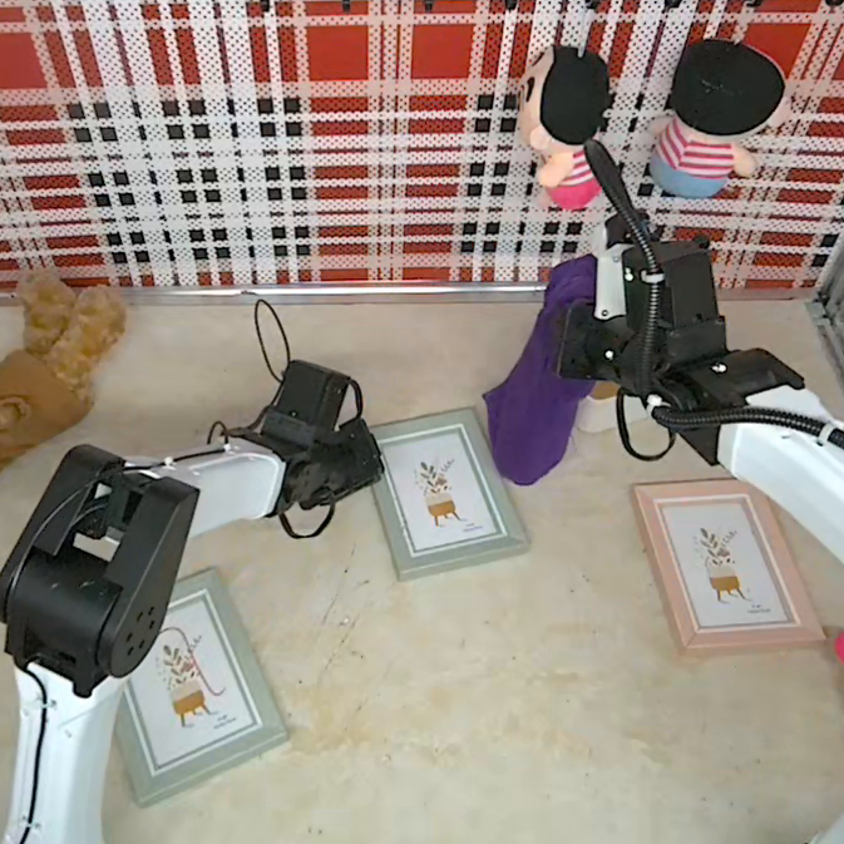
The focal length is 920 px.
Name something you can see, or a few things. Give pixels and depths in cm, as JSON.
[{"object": "doll with blue clothes", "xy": [720, 90], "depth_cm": 93.9}]
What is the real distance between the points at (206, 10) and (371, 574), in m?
0.622
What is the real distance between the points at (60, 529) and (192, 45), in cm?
62.4
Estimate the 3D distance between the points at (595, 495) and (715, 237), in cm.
43.4
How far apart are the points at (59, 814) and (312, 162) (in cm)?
78.0
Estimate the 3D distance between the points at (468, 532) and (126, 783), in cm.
41.8
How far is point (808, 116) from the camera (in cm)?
107.8
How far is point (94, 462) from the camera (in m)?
0.602
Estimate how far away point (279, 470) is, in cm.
76.3
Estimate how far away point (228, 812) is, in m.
0.827
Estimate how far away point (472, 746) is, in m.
0.863
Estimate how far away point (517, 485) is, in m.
1.024
